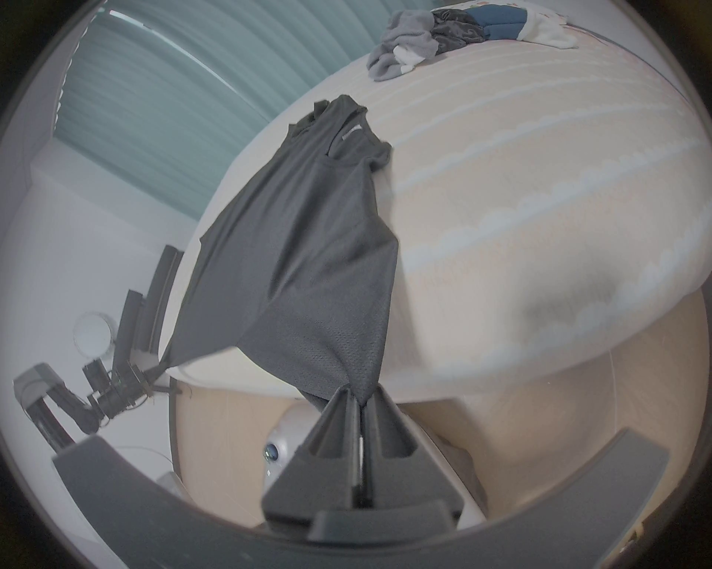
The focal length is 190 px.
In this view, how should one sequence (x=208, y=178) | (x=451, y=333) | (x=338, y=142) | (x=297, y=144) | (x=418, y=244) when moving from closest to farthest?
(x=451, y=333) < (x=418, y=244) < (x=338, y=142) < (x=297, y=144) < (x=208, y=178)

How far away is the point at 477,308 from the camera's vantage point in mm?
96

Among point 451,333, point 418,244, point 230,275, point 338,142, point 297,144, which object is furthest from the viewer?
point 297,144

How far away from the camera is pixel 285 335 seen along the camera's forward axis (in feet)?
0.507

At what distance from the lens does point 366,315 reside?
4.61 inches

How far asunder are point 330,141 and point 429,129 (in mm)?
153

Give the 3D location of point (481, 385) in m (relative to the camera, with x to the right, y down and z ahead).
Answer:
(0.075, 0.059, 0.093)

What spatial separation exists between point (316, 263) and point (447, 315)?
108 millimetres

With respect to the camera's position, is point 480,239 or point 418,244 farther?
point 418,244

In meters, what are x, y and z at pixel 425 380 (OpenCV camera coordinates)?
(0.042, 0.058, 0.105)

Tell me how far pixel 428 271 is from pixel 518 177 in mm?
98

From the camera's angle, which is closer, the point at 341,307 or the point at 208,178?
the point at 341,307

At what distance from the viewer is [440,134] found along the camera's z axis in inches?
5.82

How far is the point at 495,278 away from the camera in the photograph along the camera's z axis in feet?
0.308

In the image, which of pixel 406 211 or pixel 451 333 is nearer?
pixel 451 333

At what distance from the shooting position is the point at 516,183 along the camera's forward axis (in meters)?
0.098

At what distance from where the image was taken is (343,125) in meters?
0.248

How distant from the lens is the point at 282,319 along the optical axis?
162mm

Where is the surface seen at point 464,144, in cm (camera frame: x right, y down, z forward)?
(9.6, -12.3, 13.0)

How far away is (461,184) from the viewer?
4.80 inches

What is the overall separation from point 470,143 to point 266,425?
998 millimetres

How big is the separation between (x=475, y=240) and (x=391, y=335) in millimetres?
80

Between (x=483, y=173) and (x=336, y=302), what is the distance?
0.481 ft
